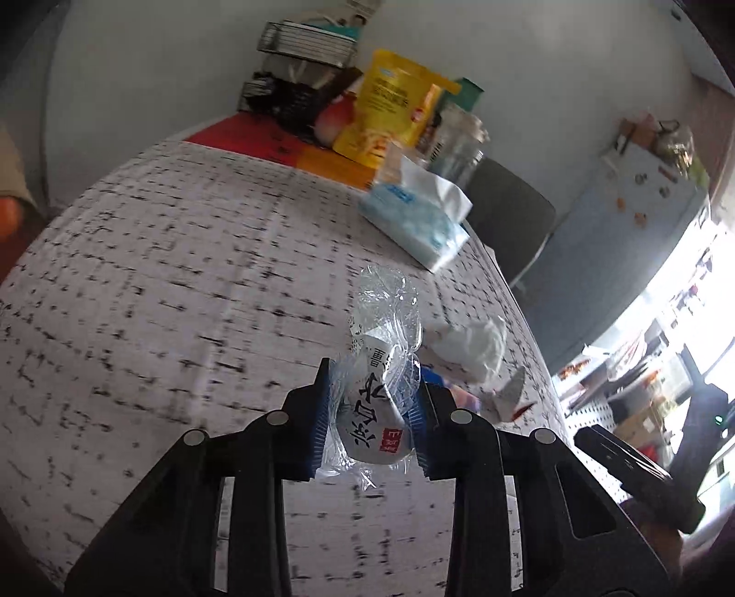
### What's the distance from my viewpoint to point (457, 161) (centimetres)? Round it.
It's 57 cm away.

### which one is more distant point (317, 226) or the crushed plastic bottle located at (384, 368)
Point (317, 226), it's more distant.

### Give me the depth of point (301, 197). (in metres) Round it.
The depth is 0.39 m.

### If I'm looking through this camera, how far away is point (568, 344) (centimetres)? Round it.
It's roughly 98 cm from the lens.

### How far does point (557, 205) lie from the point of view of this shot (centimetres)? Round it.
104 cm or so.

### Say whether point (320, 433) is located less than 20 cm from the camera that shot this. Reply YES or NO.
YES

